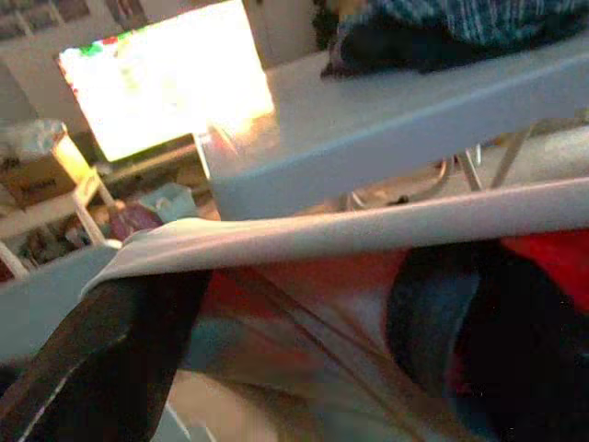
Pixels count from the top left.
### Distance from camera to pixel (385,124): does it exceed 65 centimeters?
Nope.

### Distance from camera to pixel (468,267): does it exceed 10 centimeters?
Nope.

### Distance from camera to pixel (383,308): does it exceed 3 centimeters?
Yep.

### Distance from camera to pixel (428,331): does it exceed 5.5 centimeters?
Yep.

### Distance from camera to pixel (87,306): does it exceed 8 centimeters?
Nope.

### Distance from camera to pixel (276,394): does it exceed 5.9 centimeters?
Yep.

